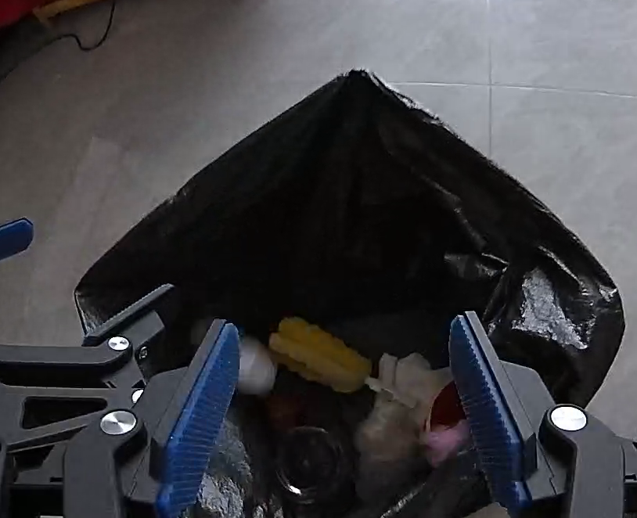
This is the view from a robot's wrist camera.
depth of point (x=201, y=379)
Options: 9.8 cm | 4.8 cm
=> 9.8 cm
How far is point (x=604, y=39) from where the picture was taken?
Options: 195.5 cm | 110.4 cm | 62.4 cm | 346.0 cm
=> 62.4 cm
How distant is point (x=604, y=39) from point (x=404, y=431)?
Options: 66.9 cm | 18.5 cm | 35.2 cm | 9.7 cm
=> 66.9 cm
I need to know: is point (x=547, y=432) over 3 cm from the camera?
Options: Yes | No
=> Yes
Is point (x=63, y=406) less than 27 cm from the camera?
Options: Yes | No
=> Yes
